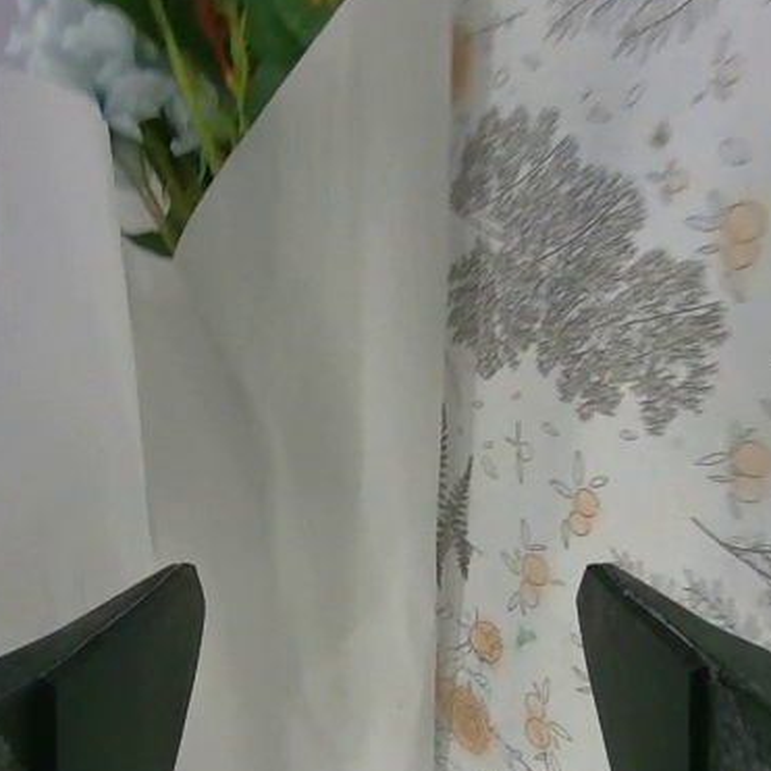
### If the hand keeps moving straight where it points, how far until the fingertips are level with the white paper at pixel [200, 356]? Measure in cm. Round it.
23

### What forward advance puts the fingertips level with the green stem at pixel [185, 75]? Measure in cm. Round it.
30

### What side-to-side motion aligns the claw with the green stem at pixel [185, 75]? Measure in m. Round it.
left by 0.09

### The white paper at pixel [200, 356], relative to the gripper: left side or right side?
left

